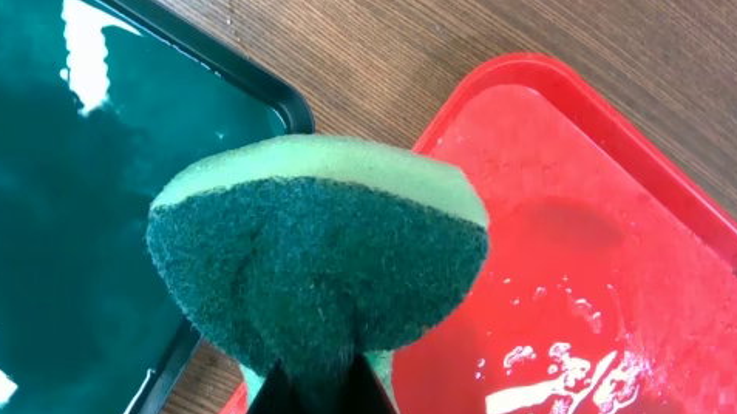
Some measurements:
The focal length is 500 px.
1. The point at <45, 385> or the green sponge at <317, 257>: which one is nearer the camera?
The green sponge at <317, 257>
2. The point at <501, 252> or the point at <88, 104>: which one is nearer the camera?
The point at <88, 104>
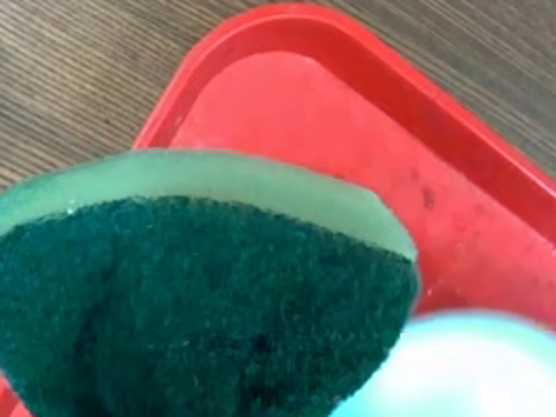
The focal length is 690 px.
3. The green sponge at <188, 310> or the point at <382, 89>: which one is nearer the camera?
The green sponge at <188, 310>
4. The point at <272, 192> or the point at <186, 114>: which one is nearer the camera?
The point at <272, 192>
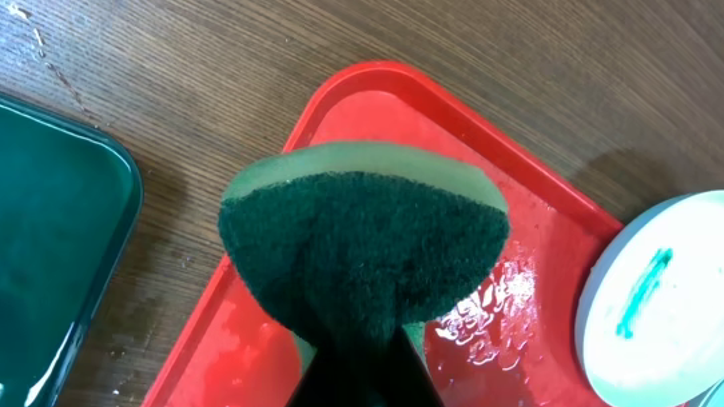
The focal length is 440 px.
5. The glossy dark green basin at <8, 264> or the sponge at <362, 236>: which one is nearer the camera?
The sponge
6. The point at <509, 35> or the point at <673, 40>: which one is nearer the camera?
The point at <509, 35>
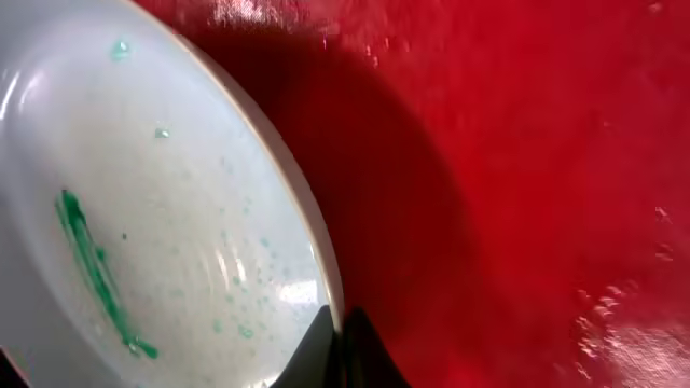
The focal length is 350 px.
7. The point at <537, 100> or the point at <50, 347>: which one is nearer the camera?
The point at <537, 100>
8. The point at <104, 211> or the wet tray at <539, 162>: which one is nearer the camera?
The wet tray at <539, 162>
